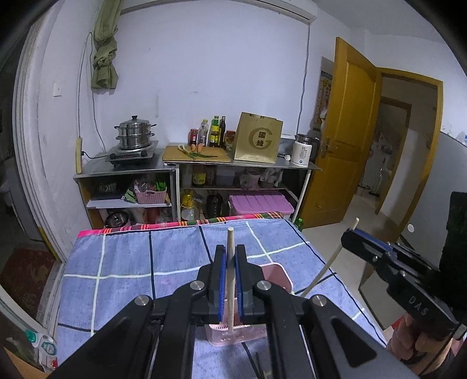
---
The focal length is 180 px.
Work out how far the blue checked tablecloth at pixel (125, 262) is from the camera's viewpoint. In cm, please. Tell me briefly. Roughly 40.7 cm from the viewpoint.
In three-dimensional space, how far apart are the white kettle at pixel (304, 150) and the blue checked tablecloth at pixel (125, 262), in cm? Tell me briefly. approx 128.3 cm
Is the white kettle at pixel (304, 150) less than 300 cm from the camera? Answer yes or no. yes
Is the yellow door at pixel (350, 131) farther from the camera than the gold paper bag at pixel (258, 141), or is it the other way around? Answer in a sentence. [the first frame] The yellow door is the farther one.
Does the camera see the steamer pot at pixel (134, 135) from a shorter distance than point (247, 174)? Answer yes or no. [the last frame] yes
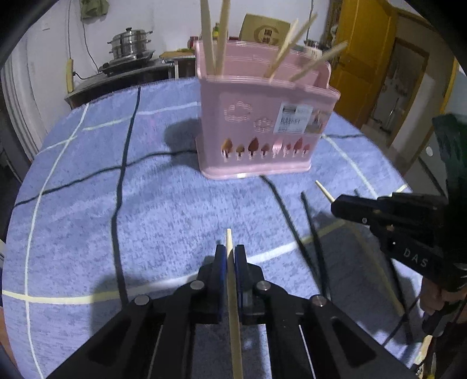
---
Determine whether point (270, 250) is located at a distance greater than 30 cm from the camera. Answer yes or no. no
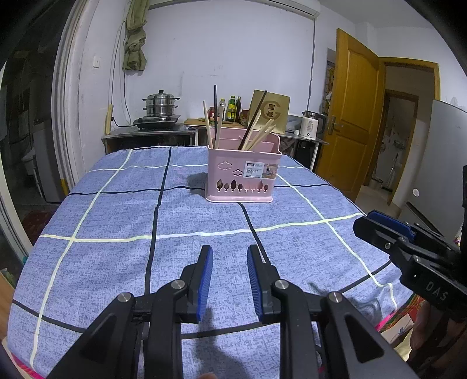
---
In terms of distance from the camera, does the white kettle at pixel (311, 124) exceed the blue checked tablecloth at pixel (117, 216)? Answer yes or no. yes
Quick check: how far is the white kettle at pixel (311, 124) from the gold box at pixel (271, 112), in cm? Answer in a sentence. I'd say 35.8 cm.
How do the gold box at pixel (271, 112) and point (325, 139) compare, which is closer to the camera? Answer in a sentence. The gold box at pixel (271, 112) is nearer.
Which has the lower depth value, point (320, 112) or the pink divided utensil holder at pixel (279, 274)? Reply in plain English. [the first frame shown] The pink divided utensil holder at pixel (279, 274), by the look of it.
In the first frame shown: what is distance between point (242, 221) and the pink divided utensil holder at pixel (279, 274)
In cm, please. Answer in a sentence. I get 33.0 cm.
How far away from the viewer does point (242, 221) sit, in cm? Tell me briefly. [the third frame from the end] About 62.4 cm from the camera.
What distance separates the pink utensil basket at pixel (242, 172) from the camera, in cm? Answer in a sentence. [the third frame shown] It's about 34.7 cm away.
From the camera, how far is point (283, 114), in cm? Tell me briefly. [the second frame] Roughly 15.0 cm.
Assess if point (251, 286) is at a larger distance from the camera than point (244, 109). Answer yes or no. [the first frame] no
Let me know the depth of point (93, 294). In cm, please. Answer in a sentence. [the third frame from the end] It's roughly 29.7 cm from the lens.
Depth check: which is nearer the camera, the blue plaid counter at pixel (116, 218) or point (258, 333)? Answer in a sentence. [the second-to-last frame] The nearer one is point (258, 333).
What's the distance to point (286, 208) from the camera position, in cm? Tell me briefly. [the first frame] Looks like 151.8 cm.
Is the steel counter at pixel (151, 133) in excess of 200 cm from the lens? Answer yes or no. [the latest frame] no
